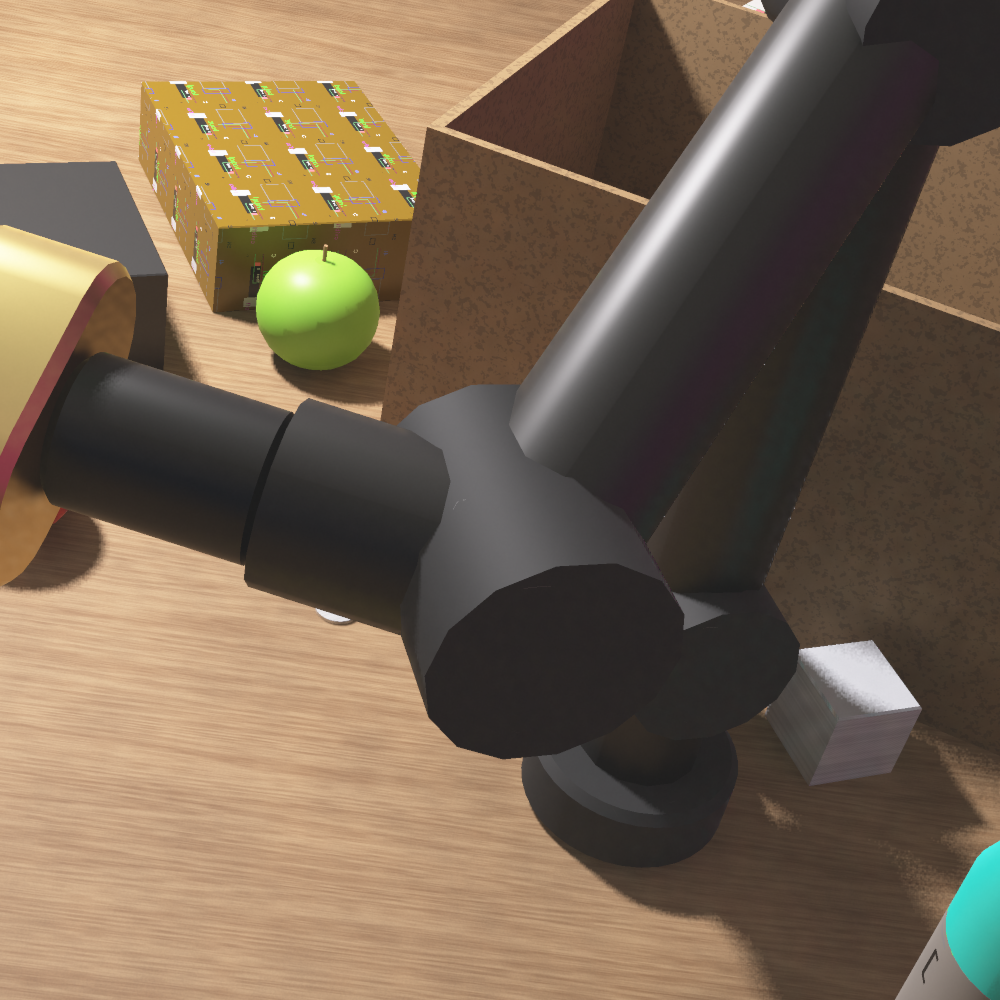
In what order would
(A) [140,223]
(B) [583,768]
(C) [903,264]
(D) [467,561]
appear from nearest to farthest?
(D) [467,561] → (B) [583,768] → (A) [140,223] → (C) [903,264]

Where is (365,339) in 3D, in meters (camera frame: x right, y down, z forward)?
(-0.081, -0.096, 0.914)

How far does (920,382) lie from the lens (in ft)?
2.25

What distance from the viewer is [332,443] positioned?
410mm

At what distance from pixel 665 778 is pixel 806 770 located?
0.10m

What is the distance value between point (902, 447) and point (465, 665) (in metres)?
0.37

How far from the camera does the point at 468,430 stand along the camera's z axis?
1.385ft

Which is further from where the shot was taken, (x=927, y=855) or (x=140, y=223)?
(x=140, y=223)

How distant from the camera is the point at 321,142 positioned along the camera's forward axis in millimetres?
1042

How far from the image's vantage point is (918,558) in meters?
0.73

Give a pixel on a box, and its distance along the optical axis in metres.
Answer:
(276, 180), 0.988 metres

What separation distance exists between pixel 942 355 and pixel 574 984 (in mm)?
313

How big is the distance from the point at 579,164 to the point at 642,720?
473mm

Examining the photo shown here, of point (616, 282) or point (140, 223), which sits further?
point (140, 223)

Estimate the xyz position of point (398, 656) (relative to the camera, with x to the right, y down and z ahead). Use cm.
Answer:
(-5.0, 7.7, 75.2)

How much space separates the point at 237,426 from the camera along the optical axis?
1.358 ft

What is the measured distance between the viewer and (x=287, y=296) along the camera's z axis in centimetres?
89.1

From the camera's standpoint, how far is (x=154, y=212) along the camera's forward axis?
1.05 metres
